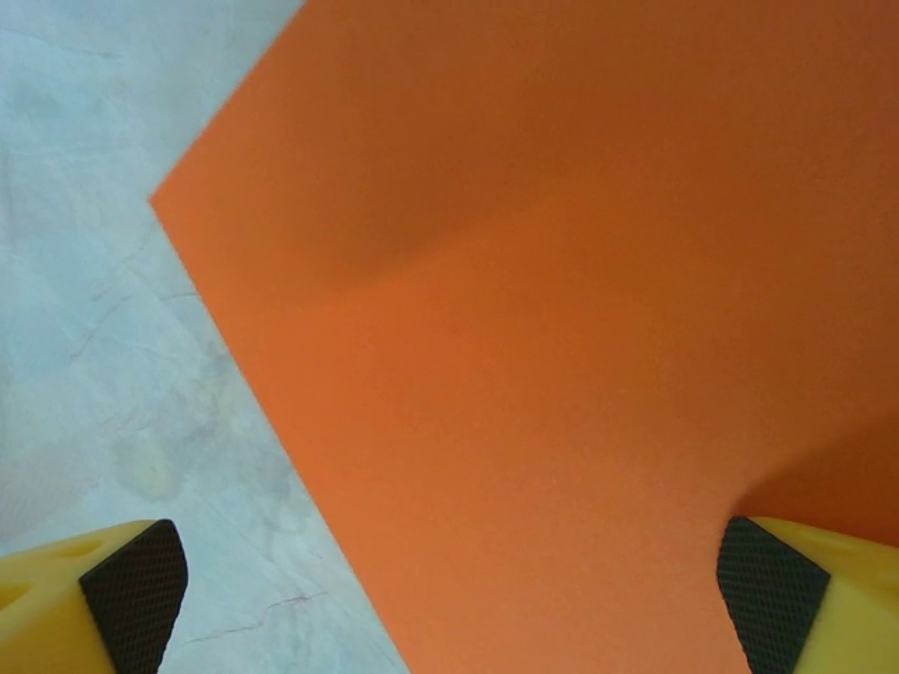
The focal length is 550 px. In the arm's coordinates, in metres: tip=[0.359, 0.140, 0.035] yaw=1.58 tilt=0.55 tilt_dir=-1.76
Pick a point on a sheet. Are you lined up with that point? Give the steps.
Sheet: at (562, 309)
Where the gripper would land: (515, 472)
Offset right in the picture ≈ 0.008 m
Offset up in the picture ≈ 0.037 m
Picture right, in the arm's axes = (cos(yaw), sin(yaw)) = (cos(1.58), sin(1.58)) = (-0.009, 1.000)
Picture up, in the arm's axes = (-sin(yaw), cos(yaw)) = (-1.000, -0.009)
Move = offset right × picture right + offset up × picture up = 0.008 × (-0.009, 1.000) + 0.037 × (-1.000, -0.009) = (-0.037, 0.008) m
Target = tip + move = (0.359, 0.140) + (-0.037, 0.008) = (0.322, 0.148) m
Length of the move = √((-0.037)² + 0.008²) = 0.038 m
Lined up (within 0.02 m)? 0.038 ≥ 0.02, so no
